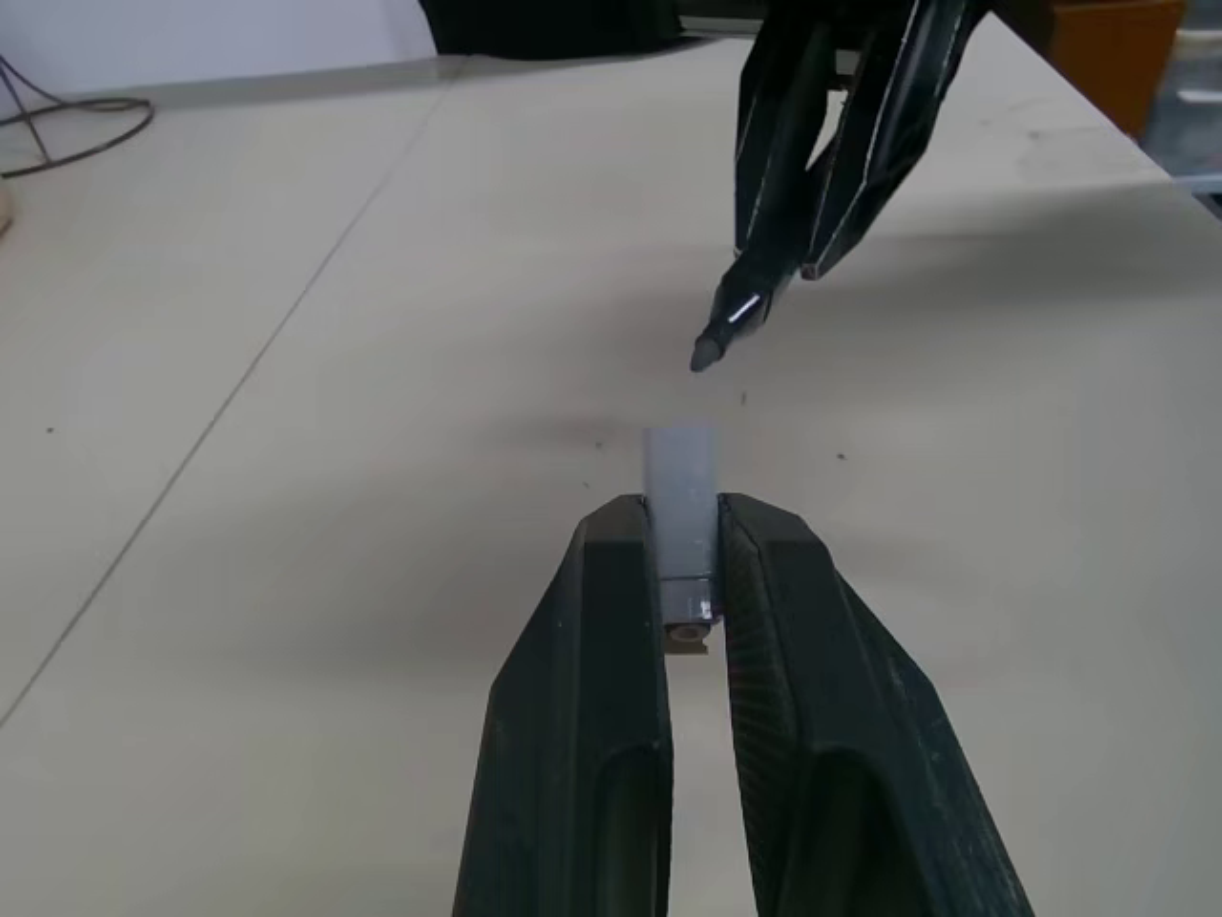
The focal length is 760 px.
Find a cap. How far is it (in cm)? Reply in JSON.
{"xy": [680, 501], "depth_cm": 9.4}
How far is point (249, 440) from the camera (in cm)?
26.2
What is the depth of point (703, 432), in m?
0.10
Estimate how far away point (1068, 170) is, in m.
0.33
